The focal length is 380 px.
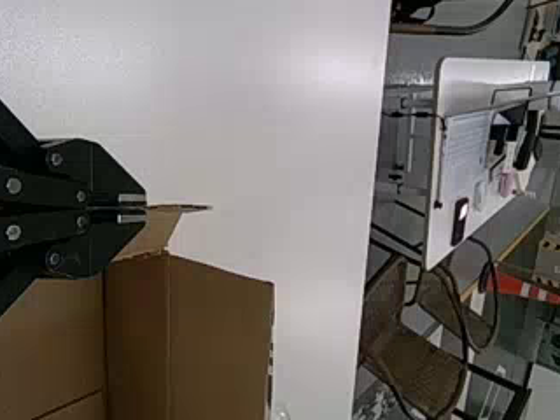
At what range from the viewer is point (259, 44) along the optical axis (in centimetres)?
37.1

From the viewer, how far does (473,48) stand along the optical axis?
2.815 m

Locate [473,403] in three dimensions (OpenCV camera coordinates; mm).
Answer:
(2549, 2555, 4844)

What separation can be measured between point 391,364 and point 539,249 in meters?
6.676

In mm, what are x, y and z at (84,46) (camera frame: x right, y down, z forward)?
(-135, -114, 267)

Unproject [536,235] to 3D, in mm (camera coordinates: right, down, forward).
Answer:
(4732, 470, 6724)

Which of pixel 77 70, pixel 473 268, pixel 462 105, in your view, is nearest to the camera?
pixel 77 70

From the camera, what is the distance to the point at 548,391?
768.0cm

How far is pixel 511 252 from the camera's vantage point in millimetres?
5686

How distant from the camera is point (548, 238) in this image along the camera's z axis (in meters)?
6.753

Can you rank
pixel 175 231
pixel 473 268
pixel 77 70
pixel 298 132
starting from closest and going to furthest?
pixel 77 70
pixel 175 231
pixel 298 132
pixel 473 268

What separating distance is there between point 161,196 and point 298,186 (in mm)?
175

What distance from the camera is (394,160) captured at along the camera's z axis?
2228mm

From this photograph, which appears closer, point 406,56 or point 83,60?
point 83,60

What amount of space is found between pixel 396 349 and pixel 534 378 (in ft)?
28.072

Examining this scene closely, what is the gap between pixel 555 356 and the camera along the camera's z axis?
861.4 centimetres

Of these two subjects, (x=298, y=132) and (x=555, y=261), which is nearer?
(x=298, y=132)

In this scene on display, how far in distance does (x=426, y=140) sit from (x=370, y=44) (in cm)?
220.2

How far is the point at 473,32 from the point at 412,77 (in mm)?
1242

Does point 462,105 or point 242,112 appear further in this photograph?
point 462,105

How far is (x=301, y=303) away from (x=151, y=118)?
31.4cm

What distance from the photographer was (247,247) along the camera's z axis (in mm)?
422

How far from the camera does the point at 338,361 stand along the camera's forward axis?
2.023 feet
